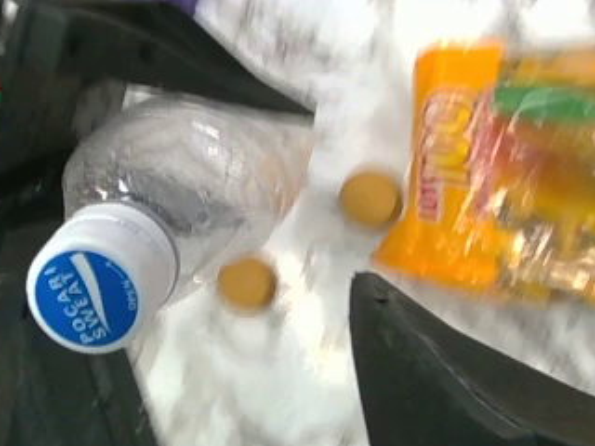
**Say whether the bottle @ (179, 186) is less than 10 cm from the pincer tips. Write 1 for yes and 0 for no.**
1

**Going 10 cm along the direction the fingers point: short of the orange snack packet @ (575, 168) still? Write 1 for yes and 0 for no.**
1

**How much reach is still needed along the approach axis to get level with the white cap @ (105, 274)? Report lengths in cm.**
0.9 cm.

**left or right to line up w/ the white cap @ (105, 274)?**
Left.

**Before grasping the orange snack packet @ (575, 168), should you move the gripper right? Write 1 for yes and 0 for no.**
1

